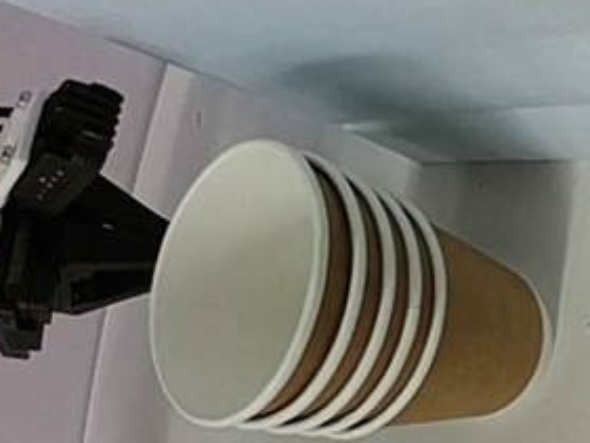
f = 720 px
<question>Distance of the point at (368, 288) from the lens? (in cm) Leave out the unit.</question>
<answer>20.2</answer>
<question>What is the depth value of the point at (206, 406)? (in cm) Leave out the unit.</question>
<answer>21.1</answer>
<question>camera to the point at (586, 259) distance pls
(in cm) Leave out the unit.</question>
<answer>27.8</answer>
<question>How far off is the point at (328, 108) from whoever took this picture? (in cm) Leave out the unit.</question>
<answer>30.2</answer>
<question>Is the point at (374, 78) farther from the camera than the point at (51, 68), or is it the other way around?</question>
<answer>point at (51, 68)</answer>
<question>Depth of the point at (202, 223) from the viewer? (in cm) Leave out the unit.</question>
<answer>24.4</answer>
